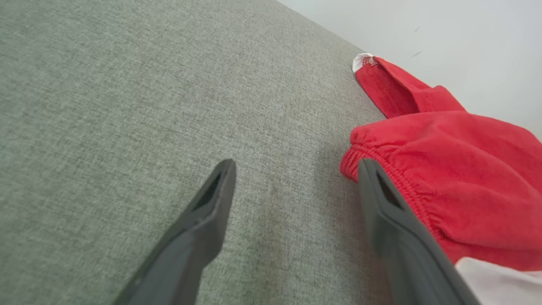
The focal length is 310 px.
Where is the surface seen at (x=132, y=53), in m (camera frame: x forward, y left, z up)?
(0.161, 0.072, 0.051)

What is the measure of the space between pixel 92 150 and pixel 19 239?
0.038m

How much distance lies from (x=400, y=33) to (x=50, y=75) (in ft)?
1.705

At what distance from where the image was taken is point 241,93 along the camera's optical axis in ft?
0.584

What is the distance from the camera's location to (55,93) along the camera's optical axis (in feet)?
0.425

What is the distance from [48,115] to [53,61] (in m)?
0.031

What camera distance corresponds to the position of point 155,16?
19.0 cm

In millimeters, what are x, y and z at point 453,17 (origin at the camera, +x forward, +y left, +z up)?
(485, -306, 226)

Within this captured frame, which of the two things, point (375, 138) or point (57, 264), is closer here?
point (57, 264)

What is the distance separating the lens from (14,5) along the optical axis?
148 mm

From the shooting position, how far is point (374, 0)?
0.477m

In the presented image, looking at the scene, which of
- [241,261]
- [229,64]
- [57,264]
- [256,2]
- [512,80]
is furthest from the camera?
[512,80]

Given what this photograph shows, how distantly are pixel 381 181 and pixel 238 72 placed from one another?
0.126 meters

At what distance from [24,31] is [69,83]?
3.7cm

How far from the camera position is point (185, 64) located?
0.566ft

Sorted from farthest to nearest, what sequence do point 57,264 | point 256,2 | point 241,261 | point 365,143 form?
1. point 256,2
2. point 365,143
3. point 241,261
4. point 57,264

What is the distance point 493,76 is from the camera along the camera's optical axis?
547mm

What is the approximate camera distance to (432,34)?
506 mm

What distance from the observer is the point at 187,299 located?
0.232ft

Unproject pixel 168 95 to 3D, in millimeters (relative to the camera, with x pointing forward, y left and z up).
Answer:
(153, 50, 28)

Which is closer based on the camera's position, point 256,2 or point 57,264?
point 57,264

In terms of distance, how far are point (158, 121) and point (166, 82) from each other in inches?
1.04

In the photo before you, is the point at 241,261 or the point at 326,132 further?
the point at 326,132
